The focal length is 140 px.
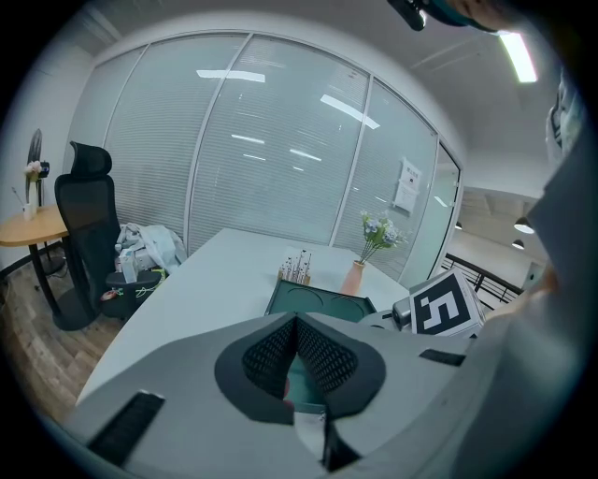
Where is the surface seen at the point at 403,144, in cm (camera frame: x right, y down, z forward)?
(100.6, -92.1, 102.7)

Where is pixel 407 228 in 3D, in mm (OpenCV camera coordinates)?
(1194, -120, 1326)

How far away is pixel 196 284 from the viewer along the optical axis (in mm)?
331

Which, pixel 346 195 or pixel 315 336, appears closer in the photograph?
pixel 315 336

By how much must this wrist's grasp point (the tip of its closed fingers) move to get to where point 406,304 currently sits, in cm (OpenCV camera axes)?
(11.2, 1.9, 1.7)

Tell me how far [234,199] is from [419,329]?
1.02m

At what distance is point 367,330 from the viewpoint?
2.63 inches

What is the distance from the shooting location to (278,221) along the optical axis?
0.99 meters

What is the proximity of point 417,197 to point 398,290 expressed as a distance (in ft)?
4.02

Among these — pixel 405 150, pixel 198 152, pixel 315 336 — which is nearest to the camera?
pixel 315 336

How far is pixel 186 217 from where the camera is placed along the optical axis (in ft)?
2.73

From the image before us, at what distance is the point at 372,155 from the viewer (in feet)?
3.28

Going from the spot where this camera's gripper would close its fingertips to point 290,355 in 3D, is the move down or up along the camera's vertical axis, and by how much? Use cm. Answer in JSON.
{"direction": "down", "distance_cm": 2.9}

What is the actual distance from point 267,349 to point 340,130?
125.0cm

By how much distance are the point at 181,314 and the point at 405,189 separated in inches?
68.11

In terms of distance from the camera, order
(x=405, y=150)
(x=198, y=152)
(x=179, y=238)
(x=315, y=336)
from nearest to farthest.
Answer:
1. (x=315, y=336)
2. (x=198, y=152)
3. (x=179, y=238)
4. (x=405, y=150)

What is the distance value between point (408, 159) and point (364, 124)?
23.66 inches

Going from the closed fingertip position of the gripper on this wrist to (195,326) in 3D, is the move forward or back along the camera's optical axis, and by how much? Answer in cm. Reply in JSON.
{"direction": "forward", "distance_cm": 11.0}

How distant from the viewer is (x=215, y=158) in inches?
30.42

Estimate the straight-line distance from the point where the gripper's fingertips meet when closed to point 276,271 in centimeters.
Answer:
44.5

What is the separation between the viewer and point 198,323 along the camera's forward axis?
229 mm

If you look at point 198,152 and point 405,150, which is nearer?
point 198,152

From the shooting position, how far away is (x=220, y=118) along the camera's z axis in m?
0.69

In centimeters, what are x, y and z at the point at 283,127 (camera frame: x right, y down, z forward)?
(-10.5, -75.9, 80.6)

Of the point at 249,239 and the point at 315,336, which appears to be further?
the point at 249,239

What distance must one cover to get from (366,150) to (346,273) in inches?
39.37

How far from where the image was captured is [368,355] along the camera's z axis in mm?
46
